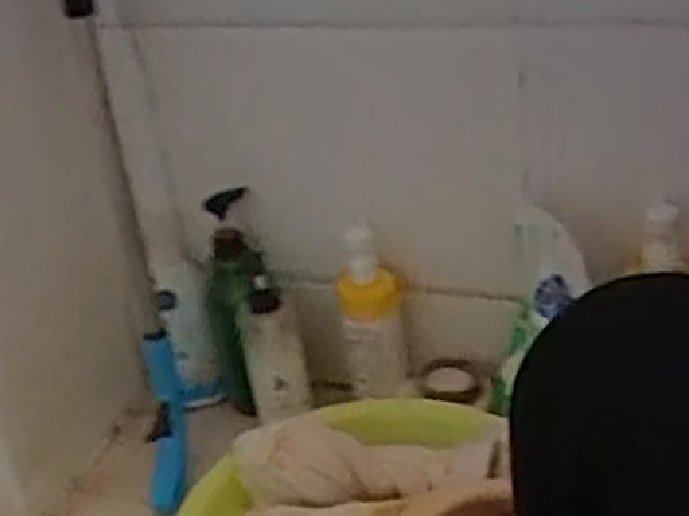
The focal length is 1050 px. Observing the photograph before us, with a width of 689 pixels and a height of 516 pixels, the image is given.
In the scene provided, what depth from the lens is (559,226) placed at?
1009mm

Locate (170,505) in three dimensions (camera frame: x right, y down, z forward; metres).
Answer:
(-0.191, 0.271, 1.151)

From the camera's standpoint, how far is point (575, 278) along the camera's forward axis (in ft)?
3.644

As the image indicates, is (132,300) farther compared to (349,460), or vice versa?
(132,300)

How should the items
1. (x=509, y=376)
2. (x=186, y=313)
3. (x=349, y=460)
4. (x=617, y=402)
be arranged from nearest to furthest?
(x=617, y=402) < (x=349, y=460) < (x=509, y=376) < (x=186, y=313)

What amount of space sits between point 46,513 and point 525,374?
2.812 ft

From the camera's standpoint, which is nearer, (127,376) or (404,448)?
(404,448)

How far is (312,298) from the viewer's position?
3.840 ft

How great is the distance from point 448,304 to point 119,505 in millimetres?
440

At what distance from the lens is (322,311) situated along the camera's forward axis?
117.5 cm

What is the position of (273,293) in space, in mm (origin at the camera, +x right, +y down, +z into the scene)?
(-80, 40, 1184)

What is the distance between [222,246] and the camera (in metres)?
1.223

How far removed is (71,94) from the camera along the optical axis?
104.5 cm

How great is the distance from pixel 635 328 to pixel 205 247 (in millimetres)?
871

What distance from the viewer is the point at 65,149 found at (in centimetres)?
109.4

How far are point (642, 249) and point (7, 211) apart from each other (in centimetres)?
68.1

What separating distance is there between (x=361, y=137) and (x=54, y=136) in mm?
413

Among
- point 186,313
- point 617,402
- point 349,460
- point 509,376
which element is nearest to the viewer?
point 617,402

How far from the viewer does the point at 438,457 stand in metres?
1.020

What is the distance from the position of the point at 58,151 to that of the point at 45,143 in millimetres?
16

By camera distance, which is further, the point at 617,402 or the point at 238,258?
the point at 238,258

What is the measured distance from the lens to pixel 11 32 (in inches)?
40.15

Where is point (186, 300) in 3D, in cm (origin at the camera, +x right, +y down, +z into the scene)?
(-19.3, 5.2, 128.1)
